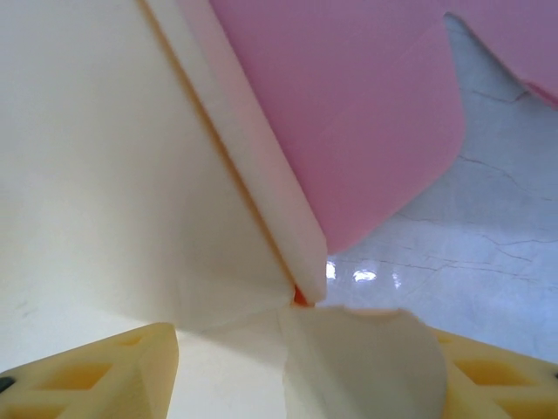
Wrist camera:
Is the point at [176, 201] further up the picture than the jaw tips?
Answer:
yes
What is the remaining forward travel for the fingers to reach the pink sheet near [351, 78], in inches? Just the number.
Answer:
2.1
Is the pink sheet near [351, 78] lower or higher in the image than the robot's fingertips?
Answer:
higher
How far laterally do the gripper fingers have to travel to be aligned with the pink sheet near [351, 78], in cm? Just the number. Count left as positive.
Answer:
-2.4
